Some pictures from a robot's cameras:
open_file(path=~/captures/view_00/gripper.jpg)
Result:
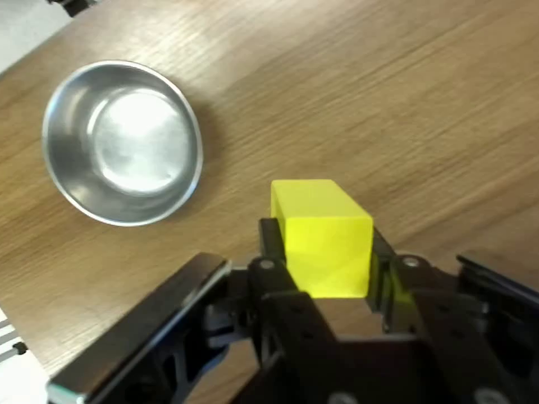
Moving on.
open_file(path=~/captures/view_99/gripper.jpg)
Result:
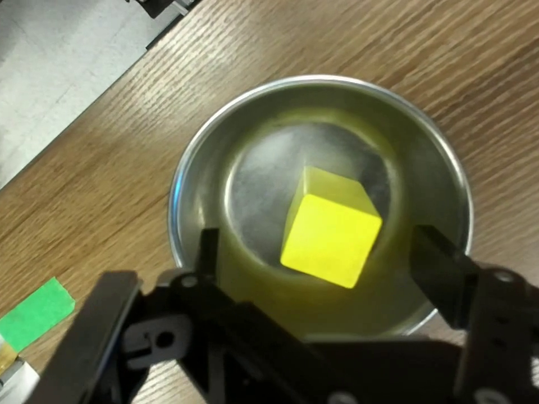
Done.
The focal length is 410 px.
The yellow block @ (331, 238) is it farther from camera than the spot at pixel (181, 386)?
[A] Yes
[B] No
[B]
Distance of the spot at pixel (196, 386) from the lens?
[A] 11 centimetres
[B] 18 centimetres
[A]
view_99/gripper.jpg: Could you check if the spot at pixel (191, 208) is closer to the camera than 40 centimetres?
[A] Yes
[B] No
[A]
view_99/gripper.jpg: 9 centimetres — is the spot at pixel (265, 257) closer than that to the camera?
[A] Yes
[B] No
[B]
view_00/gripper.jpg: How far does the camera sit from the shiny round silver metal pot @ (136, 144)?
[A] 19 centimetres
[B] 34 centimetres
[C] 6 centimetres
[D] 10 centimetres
[B]
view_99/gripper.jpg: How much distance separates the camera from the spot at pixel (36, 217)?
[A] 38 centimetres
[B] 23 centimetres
[B]
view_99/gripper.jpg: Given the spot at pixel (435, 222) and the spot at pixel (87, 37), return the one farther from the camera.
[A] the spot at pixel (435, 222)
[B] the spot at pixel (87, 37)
[B]
